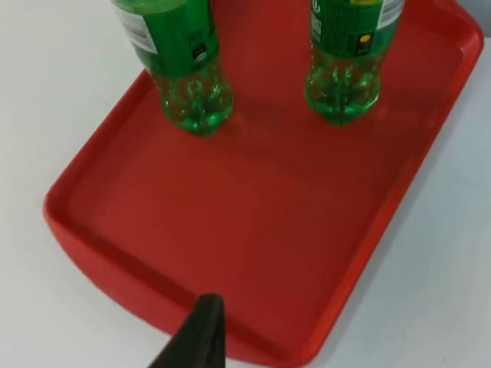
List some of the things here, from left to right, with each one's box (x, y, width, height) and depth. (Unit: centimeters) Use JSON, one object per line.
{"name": "red plastic tray", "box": [45, 0, 438, 366], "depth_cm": 38.5}
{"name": "green plastic bottle", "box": [113, 0, 120, 135], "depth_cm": 29.5}
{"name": "green plastic bottle", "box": [305, 0, 99, 125], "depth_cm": 30.5}

